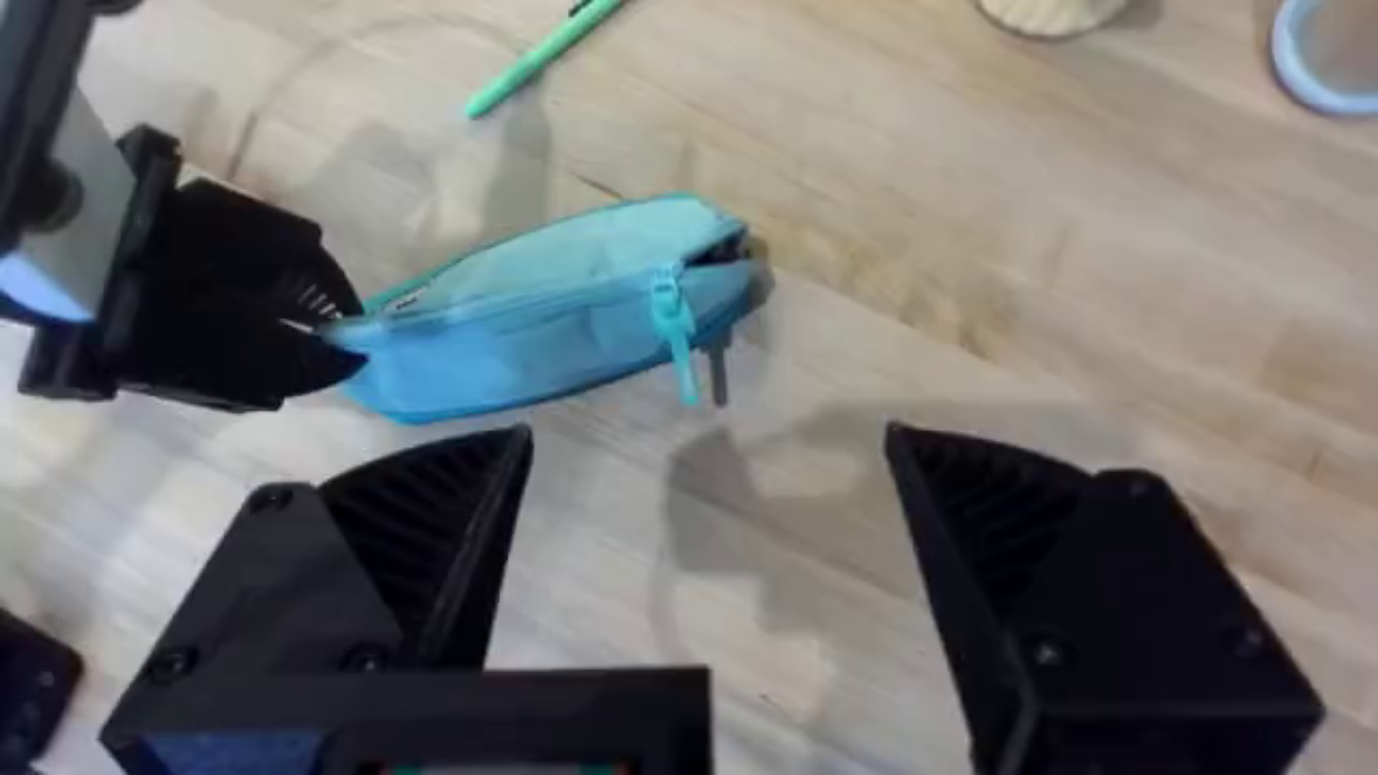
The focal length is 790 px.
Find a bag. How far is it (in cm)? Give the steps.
Location: (591, 300)
Edge pixels: (533, 233), (545, 398)
Apparent size = sqrt((545 - 533)^2 + (398 - 233)^2) = 165 px
Real size ≈ 8.1 cm
Distance from the camera = focal length * real size / apparent size = 790 * 8.1 / 165 = 38.8 cm
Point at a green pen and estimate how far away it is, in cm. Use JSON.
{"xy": [556, 41], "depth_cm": 45.3}
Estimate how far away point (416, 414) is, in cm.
40.6
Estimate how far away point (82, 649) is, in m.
0.465
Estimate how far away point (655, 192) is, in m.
0.449
